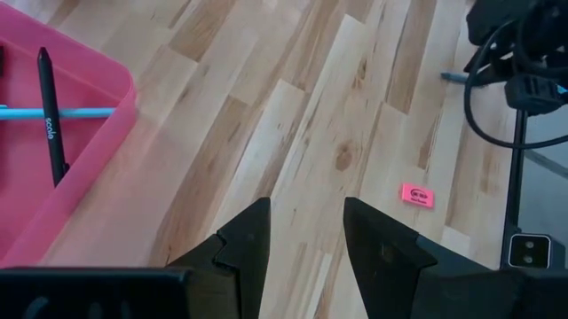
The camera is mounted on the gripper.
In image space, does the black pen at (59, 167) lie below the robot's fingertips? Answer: no
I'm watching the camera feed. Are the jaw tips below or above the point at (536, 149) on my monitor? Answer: below
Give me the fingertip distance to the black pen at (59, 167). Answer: 248 millimeters
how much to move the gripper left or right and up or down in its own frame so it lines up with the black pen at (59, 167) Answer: 207 millimeters to the left, 33 millimeters down
